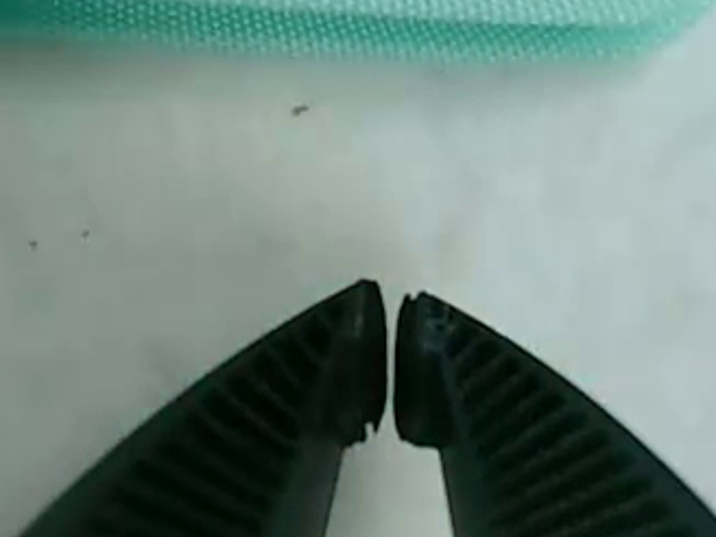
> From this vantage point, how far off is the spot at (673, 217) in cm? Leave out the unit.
16.3
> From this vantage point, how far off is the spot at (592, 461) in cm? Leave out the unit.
10.3
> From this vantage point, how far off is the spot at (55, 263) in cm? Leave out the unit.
16.4
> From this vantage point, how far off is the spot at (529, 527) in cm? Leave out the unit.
9.4
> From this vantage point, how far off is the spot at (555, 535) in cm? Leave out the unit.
9.3
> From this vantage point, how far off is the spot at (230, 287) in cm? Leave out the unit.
16.4
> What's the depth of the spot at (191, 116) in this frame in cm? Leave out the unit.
16.5
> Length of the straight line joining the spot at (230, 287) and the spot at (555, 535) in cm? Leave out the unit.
8.4
